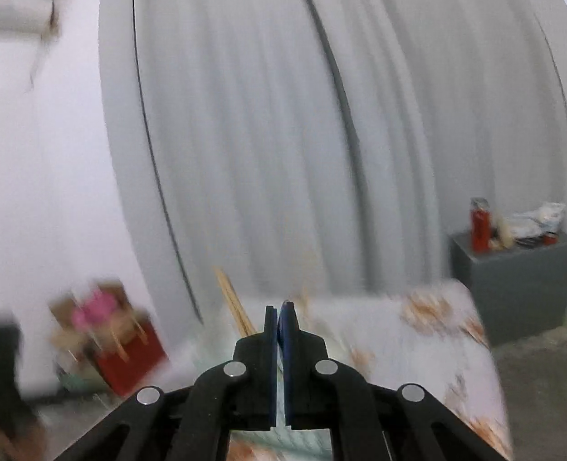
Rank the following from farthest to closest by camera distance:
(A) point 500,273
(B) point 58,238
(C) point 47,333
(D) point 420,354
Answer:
1. (B) point 58,238
2. (C) point 47,333
3. (A) point 500,273
4. (D) point 420,354

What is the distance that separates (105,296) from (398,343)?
1287 millimetres

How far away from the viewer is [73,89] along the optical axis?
3.402ft

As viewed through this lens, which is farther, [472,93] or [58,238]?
[58,238]

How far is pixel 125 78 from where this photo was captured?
1141mm

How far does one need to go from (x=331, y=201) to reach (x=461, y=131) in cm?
66.0

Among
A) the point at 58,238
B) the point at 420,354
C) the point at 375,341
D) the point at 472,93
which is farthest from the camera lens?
the point at 58,238

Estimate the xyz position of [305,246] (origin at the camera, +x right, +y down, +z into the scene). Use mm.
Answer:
(97, 67, 1206)

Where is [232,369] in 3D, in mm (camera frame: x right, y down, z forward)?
(-15, 40, 73)

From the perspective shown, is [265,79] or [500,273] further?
[265,79]

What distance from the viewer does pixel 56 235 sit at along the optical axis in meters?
1.246

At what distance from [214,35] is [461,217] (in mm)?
1408

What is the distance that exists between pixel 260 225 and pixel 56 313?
4.069ft

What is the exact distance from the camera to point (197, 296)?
1479 millimetres

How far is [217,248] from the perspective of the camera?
137.5 centimetres

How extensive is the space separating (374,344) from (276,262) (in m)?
0.859

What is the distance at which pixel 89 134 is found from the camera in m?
1.072

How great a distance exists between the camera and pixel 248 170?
4.008 ft

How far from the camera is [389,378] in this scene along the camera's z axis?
363 millimetres

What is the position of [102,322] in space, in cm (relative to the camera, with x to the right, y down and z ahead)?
(-86.1, 42.7, 107.4)

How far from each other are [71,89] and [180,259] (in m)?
1.175

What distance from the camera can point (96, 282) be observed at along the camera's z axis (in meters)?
1.312

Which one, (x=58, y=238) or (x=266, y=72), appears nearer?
(x=266, y=72)
